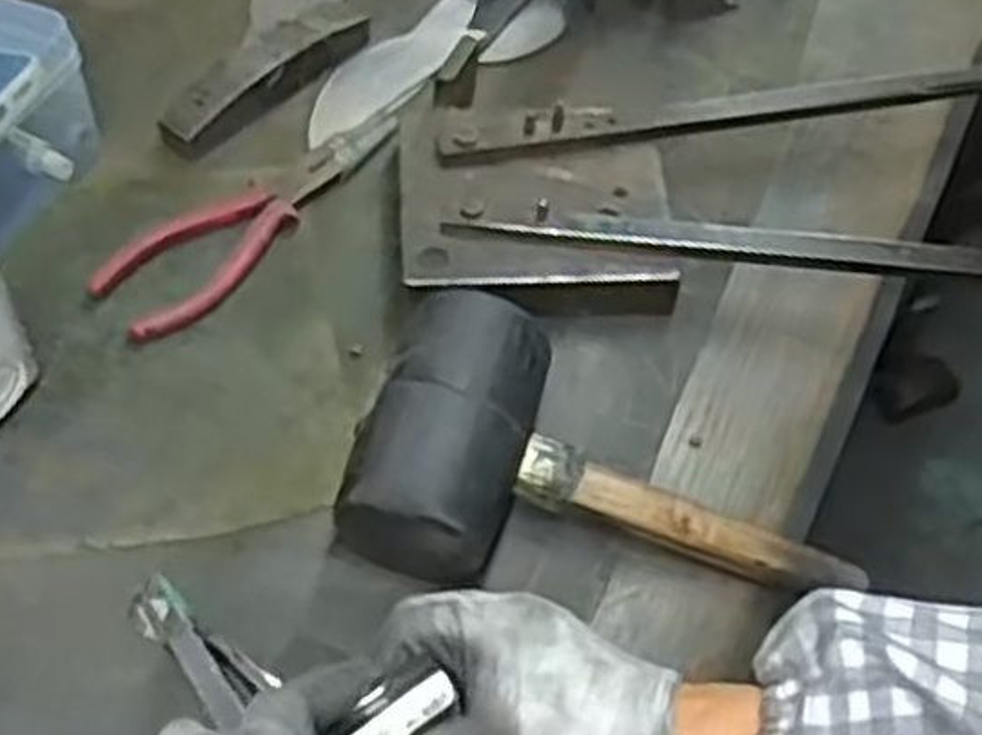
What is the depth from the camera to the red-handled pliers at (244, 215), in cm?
65.5
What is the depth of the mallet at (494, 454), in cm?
54.7
